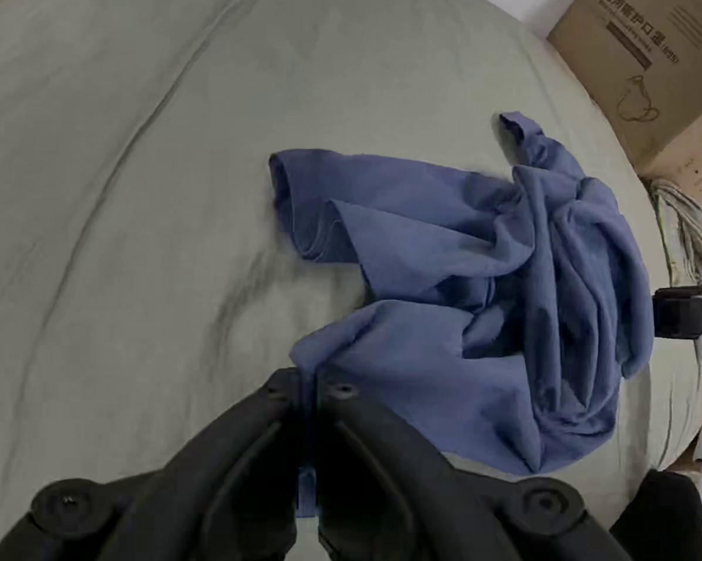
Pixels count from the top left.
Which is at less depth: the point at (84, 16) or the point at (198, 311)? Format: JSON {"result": "point at (198, 311)"}
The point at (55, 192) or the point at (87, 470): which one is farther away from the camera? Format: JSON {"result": "point at (55, 192)"}
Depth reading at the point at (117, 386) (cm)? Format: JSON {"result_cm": 12.4}
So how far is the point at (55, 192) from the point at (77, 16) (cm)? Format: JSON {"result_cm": 23.0}
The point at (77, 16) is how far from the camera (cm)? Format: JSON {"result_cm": 17.5}
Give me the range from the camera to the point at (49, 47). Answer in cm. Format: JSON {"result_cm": 15.4}
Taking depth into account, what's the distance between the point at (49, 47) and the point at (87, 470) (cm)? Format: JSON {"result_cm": 32.7}
